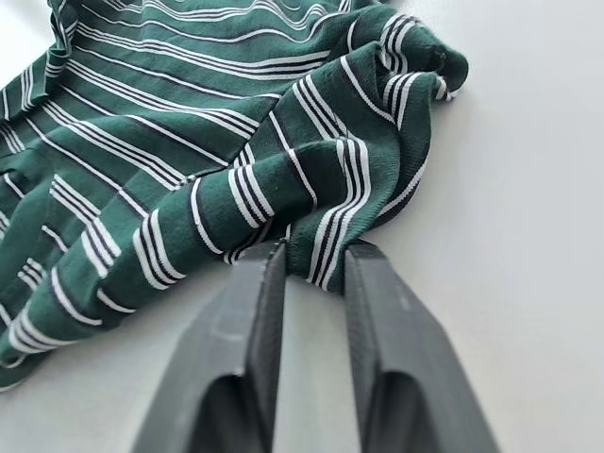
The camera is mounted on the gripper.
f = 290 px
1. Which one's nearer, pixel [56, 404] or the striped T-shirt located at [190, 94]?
Pixel [56, 404] is closer.
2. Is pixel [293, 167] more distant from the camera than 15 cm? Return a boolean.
false
